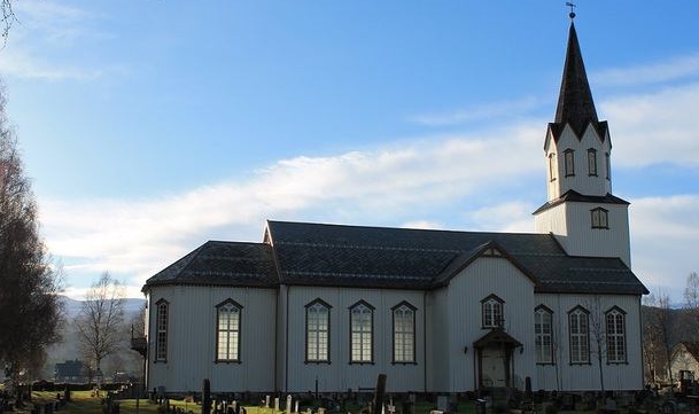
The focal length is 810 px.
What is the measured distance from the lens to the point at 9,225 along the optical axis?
1347 inches

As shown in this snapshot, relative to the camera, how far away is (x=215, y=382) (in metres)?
39.1

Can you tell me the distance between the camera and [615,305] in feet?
147

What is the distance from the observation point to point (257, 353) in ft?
133

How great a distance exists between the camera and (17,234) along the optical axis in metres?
34.9

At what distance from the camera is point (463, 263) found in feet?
135

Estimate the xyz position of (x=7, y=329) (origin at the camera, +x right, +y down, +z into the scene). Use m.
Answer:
(-14.81, 5.32, 35.23)

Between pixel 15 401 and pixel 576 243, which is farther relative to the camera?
pixel 576 243

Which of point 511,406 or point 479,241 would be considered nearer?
point 511,406

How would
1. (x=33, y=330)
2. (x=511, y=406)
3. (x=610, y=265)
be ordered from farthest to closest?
(x=610, y=265) > (x=33, y=330) > (x=511, y=406)

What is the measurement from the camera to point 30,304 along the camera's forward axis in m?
38.1

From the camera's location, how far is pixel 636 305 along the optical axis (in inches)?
1781

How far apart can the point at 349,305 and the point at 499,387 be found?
8.73 metres

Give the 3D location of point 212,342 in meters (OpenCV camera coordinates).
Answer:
(-6.67, 6.62, 39.52)

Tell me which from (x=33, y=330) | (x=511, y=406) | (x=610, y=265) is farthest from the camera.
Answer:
(x=610, y=265)

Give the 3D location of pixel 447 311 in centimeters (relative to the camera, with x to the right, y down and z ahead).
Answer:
(494, 529, 4075)

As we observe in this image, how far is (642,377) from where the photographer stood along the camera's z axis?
44.6 metres

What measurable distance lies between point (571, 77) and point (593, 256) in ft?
38.0

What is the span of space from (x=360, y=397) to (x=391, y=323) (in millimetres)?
6027

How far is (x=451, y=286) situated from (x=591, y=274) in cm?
978

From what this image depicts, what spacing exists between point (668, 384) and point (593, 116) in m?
22.4

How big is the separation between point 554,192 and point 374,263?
1398 cm

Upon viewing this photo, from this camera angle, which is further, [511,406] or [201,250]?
[201,250]
